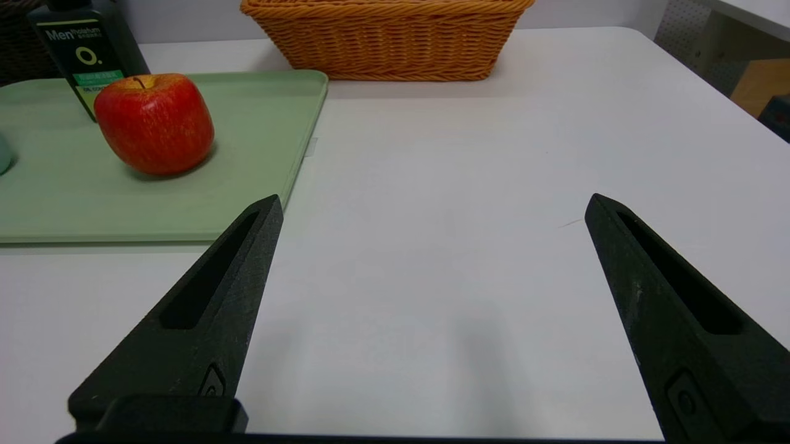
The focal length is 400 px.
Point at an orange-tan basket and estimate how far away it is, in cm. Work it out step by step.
Pixel: (386, 38)
Edge pixels: (271, 41), (507, 41)
Size in pixels = 507 − 271 = 236 px
True size ≈ 24.2 cm
Distance from the camera = focal length × true size / size in pixels = 400 × 24.2 / 236 = 41.0 cm
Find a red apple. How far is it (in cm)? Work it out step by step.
Pixel: (155, 124)
Edge pixels: (133, 75), (181, 173)
Size in pixels = √((181 − 133)² + (173 − 75)²) = 109 px
True size ≈ 8.0 cm
Distance from the camera = focal length × true size / size in pixels = 400 × 8.0 / 109 = 29.4 cm
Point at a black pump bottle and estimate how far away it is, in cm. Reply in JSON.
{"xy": [88, 49], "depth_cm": 35.2}
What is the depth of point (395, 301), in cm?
22.6
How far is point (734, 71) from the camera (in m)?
0.79
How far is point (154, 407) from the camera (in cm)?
5.6
